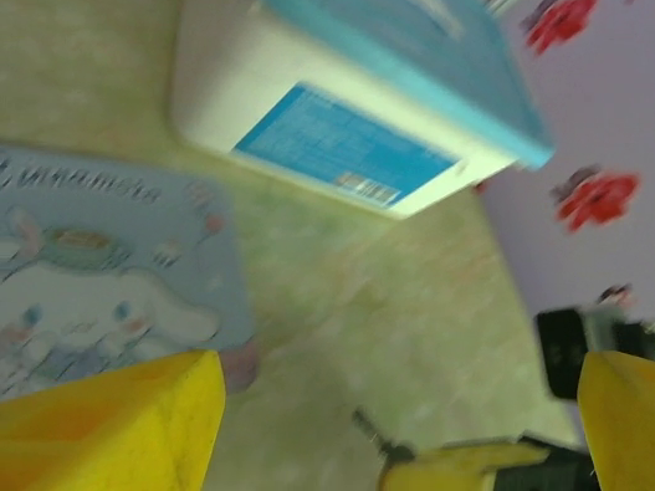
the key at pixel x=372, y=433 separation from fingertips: 32.9cm
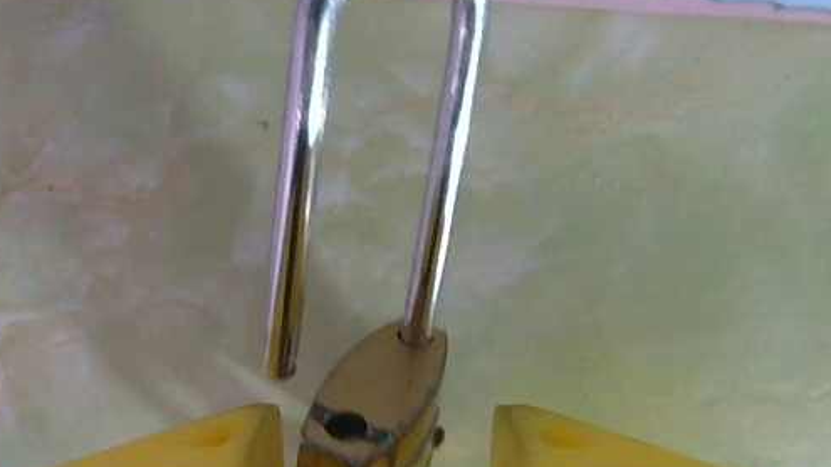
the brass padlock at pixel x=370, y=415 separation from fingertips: 2.1cm
